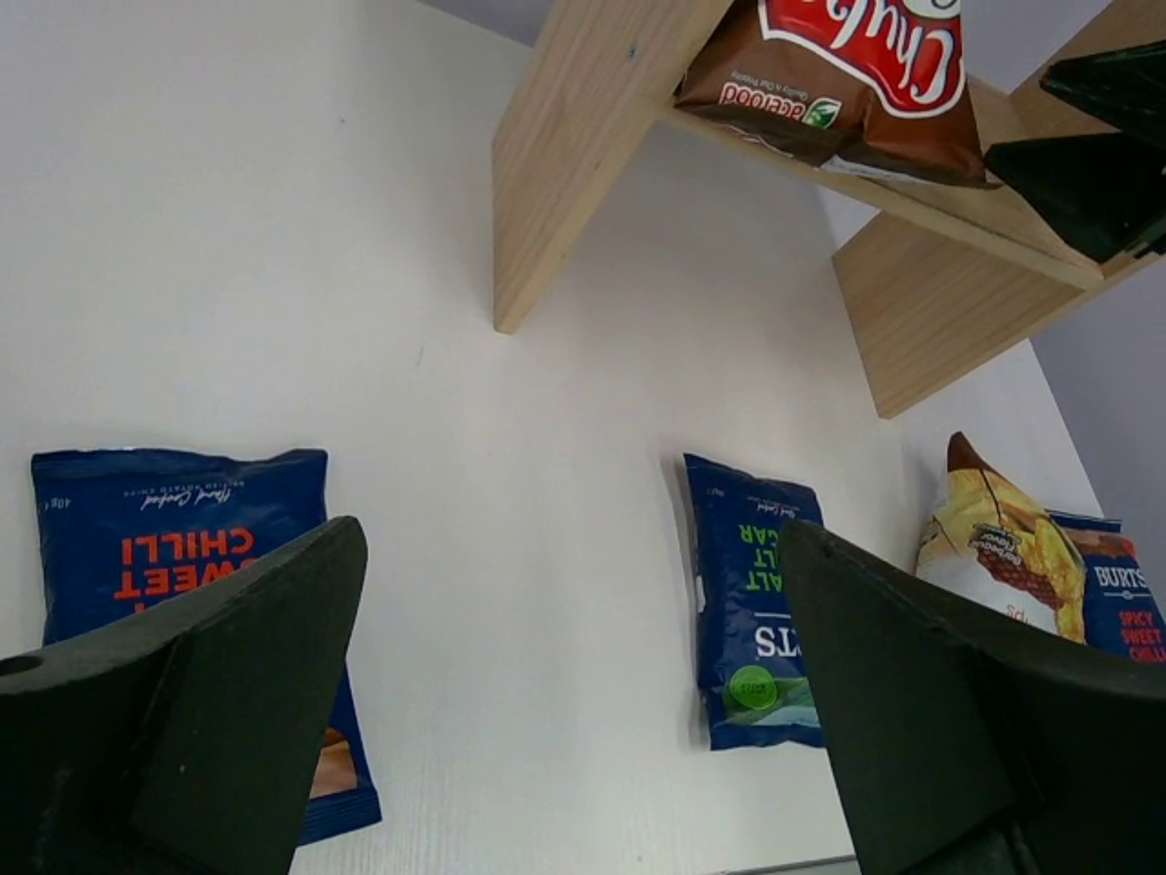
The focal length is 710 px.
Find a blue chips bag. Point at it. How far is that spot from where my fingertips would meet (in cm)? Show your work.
Where the fingertips would meet: pixel (576, 536), depth ≈ 14.9 cm
Blue chips bag: pixel (751, 675), depth ≈ 44.9 cm
Ahead = object depth - fingertip depth = 44.9 - 14.9 = 30.0 cm
Right of the fingertips ≈ 10.7 cm
Down from the fingertips ≈ 12.7 cm
Distance = √(ahead² + right² + down²) = √(30.0² + 10.7² + 12.7²) = 34.3 cm
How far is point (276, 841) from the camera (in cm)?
10.5
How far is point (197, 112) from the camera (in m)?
0.479
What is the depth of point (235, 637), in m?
0.093
